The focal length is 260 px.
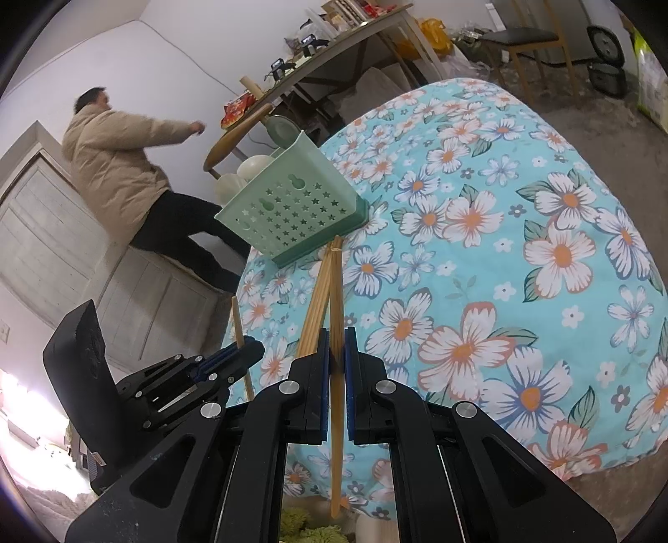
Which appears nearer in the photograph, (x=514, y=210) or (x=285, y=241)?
(x=514, y=210)

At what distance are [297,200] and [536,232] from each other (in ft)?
0.904

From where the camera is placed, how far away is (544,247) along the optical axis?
6.37 inches

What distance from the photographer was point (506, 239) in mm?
191

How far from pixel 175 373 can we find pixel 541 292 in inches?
11.25

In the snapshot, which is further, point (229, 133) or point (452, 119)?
point (229, 133)

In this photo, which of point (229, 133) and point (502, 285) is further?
point (229, 133)

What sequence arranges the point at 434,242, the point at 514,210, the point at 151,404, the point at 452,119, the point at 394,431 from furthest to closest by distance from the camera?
the point at 452,119, the point at 434,242, the point at 514,210, the point at 151,404, the point at 394,431

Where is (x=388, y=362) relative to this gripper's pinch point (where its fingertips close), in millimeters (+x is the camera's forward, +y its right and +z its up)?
(83, 40, -40)

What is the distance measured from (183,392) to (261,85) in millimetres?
2580

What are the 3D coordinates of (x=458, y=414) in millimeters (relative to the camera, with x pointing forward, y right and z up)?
(61, 34, -41)

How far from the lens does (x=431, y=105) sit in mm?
387

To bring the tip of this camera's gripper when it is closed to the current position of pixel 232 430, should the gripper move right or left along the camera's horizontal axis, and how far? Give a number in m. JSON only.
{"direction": "left", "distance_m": 0.034}

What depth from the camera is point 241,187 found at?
0.374m

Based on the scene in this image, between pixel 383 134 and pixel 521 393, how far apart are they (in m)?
0.468

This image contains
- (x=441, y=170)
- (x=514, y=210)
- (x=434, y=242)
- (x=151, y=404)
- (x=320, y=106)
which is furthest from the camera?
(x=320, y=106)

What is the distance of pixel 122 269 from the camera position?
1.198m

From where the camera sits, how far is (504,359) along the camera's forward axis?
0.146 m

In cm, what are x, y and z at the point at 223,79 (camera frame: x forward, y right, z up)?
(178.1, -116.6, 192.1)

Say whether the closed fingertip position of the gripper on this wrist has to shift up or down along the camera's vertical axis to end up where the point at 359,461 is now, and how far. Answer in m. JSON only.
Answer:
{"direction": "down", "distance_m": 0.121}

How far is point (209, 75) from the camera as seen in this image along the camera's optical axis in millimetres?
1719

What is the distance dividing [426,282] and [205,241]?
5.404ft

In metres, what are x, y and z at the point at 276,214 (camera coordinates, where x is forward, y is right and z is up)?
(0.341, -0.090, 0.083)

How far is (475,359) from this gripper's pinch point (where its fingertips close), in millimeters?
105

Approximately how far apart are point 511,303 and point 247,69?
2.675 metres

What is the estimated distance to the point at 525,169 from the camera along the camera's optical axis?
0.203 m

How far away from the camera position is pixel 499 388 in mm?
139
